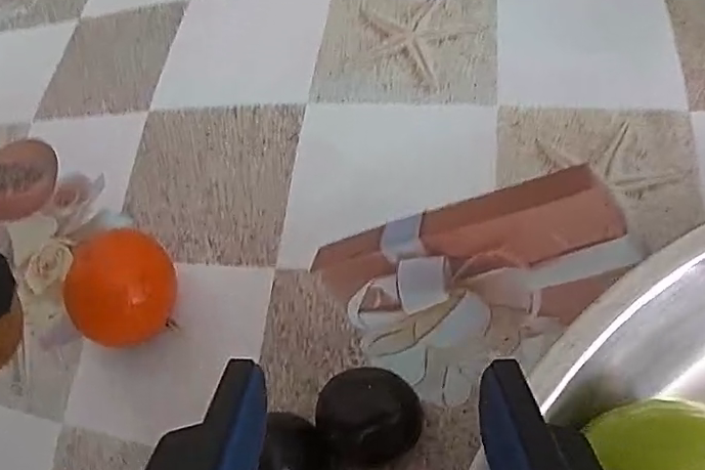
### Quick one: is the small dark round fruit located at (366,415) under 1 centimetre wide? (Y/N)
N

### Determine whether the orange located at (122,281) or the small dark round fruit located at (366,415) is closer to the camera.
The small dark round fruit is closer to the camera.

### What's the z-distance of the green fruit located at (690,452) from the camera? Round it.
Depth: 11 centimetres.

